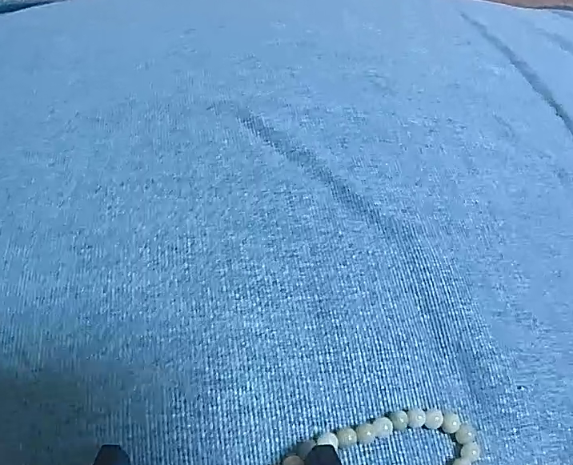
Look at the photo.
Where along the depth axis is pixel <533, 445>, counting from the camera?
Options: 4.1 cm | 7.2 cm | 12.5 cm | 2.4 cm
12.5 cm
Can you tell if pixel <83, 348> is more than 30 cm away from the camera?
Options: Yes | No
No
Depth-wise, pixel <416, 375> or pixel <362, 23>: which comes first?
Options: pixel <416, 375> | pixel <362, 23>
pixel <416, 375>
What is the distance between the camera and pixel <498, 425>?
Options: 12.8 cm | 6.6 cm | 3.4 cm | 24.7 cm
12.8 cm
